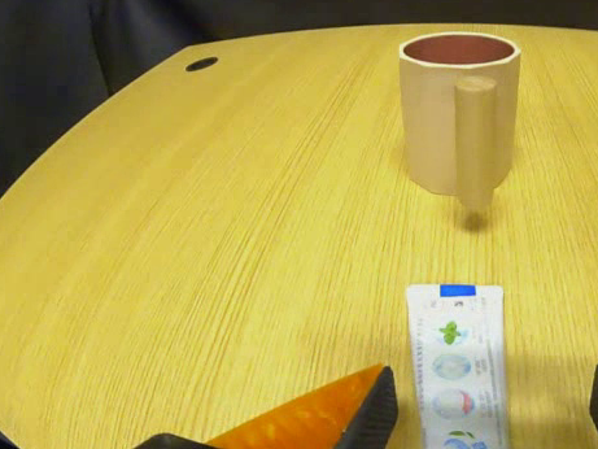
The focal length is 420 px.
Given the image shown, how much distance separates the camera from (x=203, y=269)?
0.920 ft

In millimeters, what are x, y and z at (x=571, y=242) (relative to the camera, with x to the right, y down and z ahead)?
(159, 13, 206)

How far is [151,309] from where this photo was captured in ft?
0.88

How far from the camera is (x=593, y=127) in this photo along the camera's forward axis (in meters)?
0.28

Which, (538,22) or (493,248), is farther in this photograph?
(538,22)

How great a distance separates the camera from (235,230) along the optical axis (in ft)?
0.99

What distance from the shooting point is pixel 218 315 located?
24.6 cm

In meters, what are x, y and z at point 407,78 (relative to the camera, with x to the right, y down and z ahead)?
(0.061, -0.102, 0.235)

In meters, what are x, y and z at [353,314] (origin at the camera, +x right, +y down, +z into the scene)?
(0.027, 0.054, 0.219)

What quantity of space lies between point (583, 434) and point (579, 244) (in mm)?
131

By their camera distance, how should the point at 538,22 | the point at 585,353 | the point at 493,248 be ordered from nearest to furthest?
the point at 585,353 < the point at 493,248 < the point at 538,22

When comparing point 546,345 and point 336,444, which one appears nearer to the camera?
point 336,444

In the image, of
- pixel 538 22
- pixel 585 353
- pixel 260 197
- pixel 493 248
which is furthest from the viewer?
pixel 538 22

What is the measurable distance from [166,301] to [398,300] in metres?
0.15

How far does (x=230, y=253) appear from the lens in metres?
0.28

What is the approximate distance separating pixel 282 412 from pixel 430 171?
7.95 inches

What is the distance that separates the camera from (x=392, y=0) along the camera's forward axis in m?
0.64

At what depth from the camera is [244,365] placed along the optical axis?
0.22 meters

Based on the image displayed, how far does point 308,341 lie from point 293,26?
2.355 feet

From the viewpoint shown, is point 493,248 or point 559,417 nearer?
point 559,417

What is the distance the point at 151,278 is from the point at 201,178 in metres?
0.12

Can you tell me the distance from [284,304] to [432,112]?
155 millimetres

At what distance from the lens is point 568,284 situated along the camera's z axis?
18.6 centimetres
